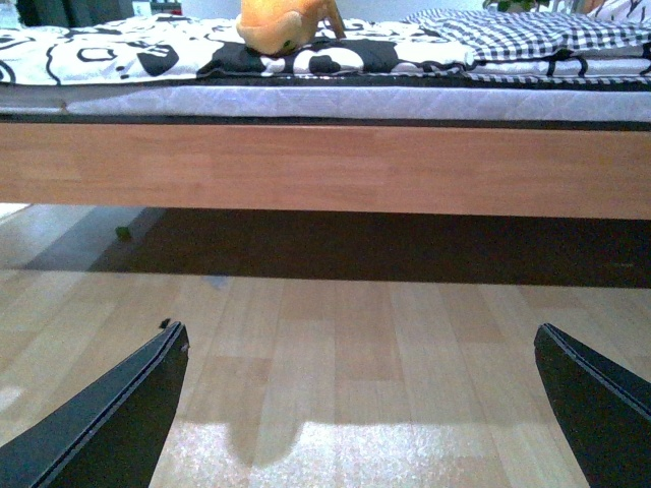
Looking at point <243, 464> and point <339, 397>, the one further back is point <339, 397>.
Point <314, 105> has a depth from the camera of 740 millimetres.
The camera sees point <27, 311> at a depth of 926 millimetres.
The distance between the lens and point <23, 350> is 827 millimetres.
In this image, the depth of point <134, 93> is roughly 743 millimetres.
